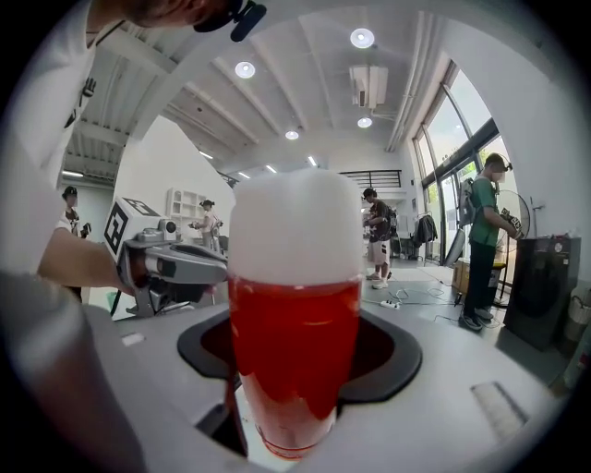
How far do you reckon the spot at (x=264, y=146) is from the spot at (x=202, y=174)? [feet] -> 16.0 feet.
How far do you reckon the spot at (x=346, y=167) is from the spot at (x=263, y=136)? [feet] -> 15.3 feet.
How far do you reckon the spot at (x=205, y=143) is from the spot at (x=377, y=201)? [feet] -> 29.4 feet.
